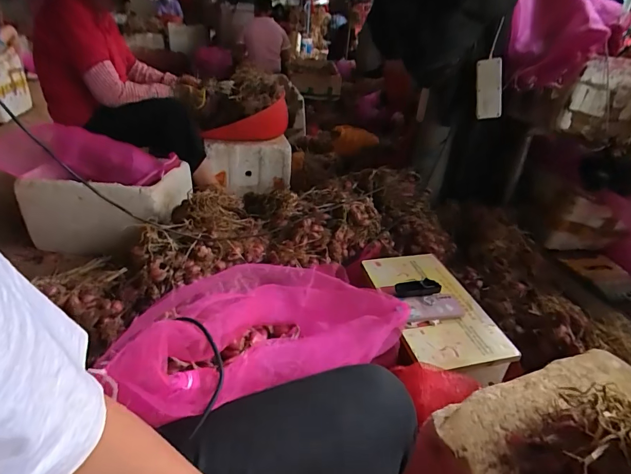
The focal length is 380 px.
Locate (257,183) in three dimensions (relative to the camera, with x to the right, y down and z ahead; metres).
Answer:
(-0.256, -0.236, 1.670)

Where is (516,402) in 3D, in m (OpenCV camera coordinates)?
(0.306, 0.250, 0.577)

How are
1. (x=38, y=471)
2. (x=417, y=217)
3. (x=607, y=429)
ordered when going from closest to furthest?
1. (x=38, y=471)
2. (x=607, y=429)
3. (x=417, y=217)

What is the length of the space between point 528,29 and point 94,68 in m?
1.55

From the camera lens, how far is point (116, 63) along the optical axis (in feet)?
4.90

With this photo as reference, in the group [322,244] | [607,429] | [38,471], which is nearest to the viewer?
[38,471]

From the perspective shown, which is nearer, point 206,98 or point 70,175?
point 70,175

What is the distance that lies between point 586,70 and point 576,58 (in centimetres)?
6.7

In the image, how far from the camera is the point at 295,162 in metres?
1.90

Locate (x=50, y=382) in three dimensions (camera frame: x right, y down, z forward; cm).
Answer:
(-16.8, 9.2, 24.2)

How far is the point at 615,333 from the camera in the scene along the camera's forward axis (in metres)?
0.94

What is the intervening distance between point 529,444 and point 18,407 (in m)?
0.56

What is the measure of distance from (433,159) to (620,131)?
683mm

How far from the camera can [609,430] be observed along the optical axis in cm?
39.8

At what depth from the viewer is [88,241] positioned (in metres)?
1.30

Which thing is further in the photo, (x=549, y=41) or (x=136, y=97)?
(x=136, y=97)

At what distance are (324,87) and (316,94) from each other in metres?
0.10

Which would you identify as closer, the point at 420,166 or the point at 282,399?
the point at 282,399

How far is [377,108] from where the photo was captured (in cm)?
235.4

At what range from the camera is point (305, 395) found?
0.41 metres

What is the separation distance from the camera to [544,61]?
3.911ft

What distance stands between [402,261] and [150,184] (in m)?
0.85

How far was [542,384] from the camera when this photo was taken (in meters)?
0.61
